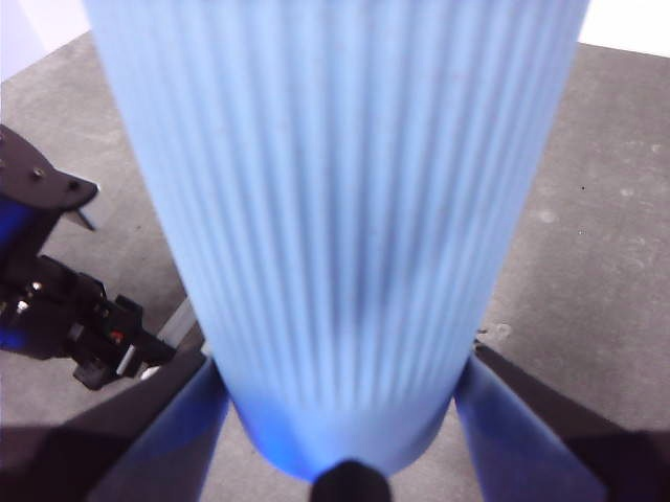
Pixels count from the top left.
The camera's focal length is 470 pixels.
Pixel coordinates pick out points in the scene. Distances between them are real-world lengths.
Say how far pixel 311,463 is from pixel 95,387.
30.1 cm
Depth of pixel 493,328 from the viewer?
38.8 cm
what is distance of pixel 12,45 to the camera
122.9 cm
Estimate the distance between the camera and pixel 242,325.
8.0 cm
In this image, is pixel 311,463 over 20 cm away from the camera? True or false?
false
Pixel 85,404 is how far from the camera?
37.6 cm
